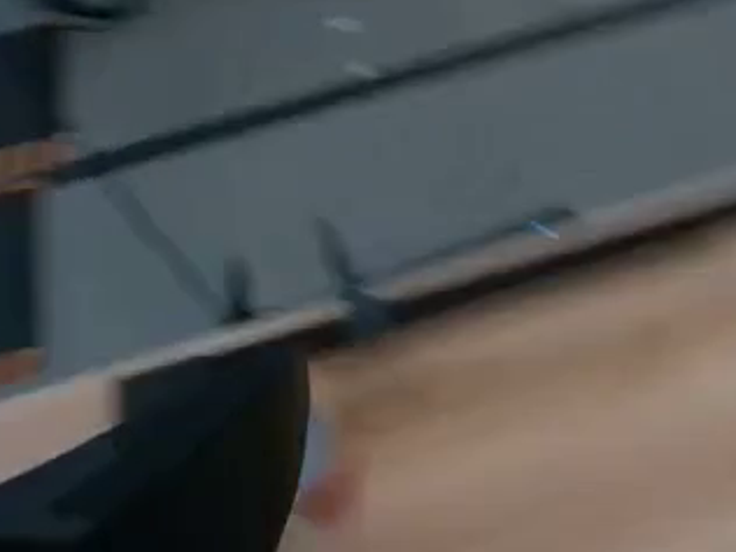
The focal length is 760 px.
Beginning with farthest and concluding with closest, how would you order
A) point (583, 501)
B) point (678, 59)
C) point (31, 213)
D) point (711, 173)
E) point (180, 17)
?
point (180, 17)
point (31, 213)
point (678, 59)
point (711, 173)
point (583, 501)

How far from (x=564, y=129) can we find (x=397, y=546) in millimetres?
1324

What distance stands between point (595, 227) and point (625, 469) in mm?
175

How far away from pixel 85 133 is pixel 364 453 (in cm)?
160.3

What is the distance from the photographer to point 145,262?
1.673 m

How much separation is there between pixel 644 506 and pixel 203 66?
5.641ft

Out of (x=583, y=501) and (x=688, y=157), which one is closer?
(x=583, y=501)

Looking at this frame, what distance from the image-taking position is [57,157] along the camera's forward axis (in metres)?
1.877

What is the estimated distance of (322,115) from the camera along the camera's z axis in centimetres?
178.0

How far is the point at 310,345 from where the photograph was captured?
1.767ft

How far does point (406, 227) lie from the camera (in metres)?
1.585

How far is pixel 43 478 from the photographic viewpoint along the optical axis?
0.071m

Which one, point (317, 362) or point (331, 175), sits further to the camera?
point (331, 175)

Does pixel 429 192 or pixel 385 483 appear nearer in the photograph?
pixel 385 483

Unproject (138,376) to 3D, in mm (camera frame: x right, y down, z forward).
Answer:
(-152, 67, 544)

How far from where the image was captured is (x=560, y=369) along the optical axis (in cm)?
49.9

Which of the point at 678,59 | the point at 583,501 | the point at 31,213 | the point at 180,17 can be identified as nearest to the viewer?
the point at 583,501

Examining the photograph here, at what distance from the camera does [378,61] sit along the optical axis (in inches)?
72.11

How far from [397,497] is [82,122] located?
167.0 centimetres

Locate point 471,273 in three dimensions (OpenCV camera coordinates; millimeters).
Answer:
(75, -2, 534)

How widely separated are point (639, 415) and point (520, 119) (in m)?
1.280

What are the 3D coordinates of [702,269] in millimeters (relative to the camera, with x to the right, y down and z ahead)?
(238, -5, 509)

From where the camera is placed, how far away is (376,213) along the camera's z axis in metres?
1.617
